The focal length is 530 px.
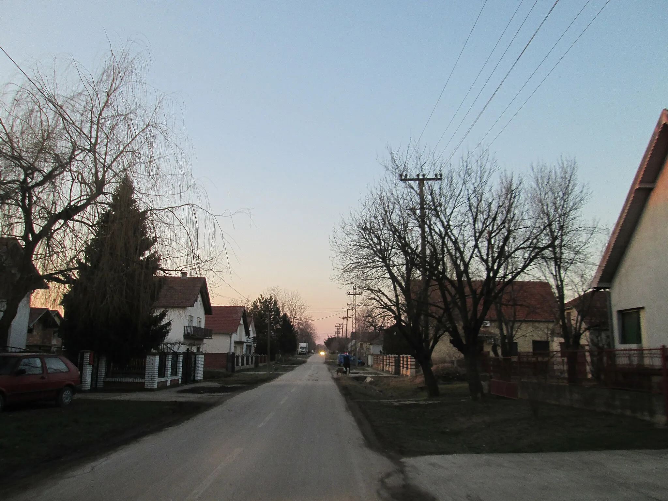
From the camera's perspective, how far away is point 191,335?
1826 inches

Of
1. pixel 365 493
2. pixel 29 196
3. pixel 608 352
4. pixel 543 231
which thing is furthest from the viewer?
pixel 543 231

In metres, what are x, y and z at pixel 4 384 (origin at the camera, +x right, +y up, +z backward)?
(-8.28, -3.37, -13.18)

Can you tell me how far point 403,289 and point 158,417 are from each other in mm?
10686

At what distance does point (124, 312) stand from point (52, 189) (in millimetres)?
7673

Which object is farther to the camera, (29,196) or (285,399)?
(285,399)

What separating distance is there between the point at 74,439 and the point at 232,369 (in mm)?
36275

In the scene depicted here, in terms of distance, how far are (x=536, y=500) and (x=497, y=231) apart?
12.3 m

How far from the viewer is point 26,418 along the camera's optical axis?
12211 millimetres

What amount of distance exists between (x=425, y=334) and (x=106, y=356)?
48.5 feet

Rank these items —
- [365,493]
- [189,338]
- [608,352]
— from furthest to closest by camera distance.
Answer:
[189,338], [608,352], [365,493]

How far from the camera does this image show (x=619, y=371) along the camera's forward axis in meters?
12.2

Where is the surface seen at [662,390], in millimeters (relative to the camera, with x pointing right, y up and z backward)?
(6544, -2792, -10469)

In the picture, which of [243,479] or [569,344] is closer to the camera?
[243,479]

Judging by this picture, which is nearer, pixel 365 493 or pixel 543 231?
pixel 365 493

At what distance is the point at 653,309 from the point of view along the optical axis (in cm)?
1575

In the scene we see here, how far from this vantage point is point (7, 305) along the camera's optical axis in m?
11.0

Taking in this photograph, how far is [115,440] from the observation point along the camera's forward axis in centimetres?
1102

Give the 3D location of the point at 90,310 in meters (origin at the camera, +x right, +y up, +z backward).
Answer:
(-5.97, -1.48, -12.89)

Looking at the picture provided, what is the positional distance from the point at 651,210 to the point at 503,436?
920 centimetres

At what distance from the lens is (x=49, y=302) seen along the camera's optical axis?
11336mm

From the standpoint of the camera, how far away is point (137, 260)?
441 inches

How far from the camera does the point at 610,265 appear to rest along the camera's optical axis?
17719 mm
